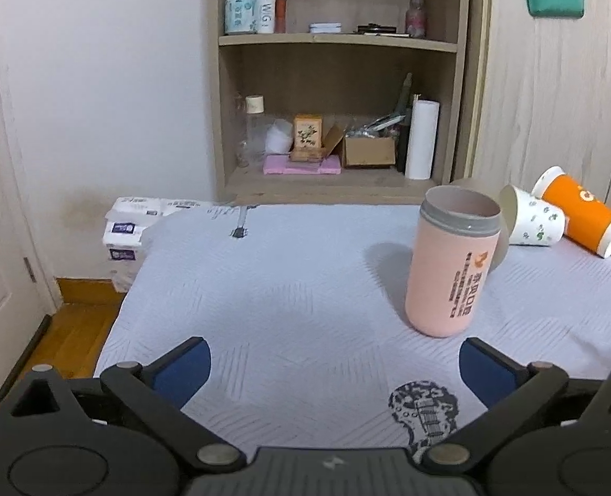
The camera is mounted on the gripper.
### How far off is the white leaf-print paper cup located at [534, 222] from whoever took this picture?
A) 279.3 cm
B) 77.5 cm
C) 40.8 cm
D) 147.1 cm
C

### Depth to the pink cup located at [449, 267], please.
A) 48.7 cm
B) 26.3 cm
B

### Check: the pale blue cloth located at [284, 304] nearer than 20 cm to camera?
A) No
B) Yes
A

### distance from camera to the orange cup located at [581, 217]?
A) 42.3 cm
B) 62.5 cm
A

